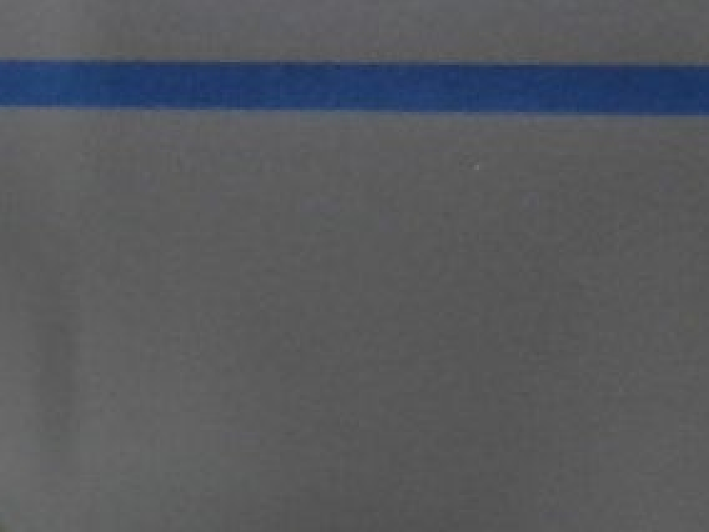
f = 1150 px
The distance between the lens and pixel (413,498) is nine inches.
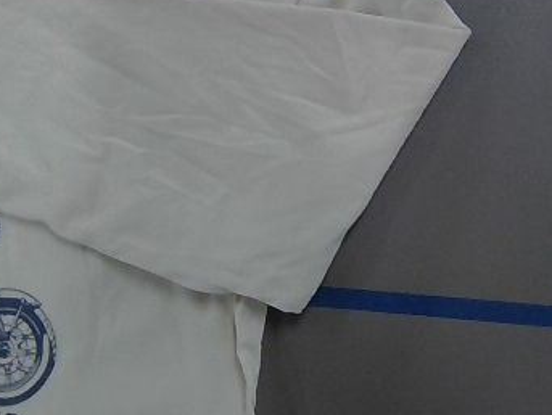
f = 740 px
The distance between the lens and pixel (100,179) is fourteen inches.
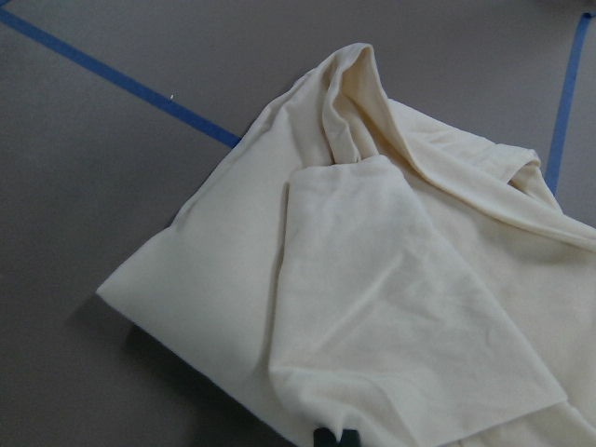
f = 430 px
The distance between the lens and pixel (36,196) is nine inches.
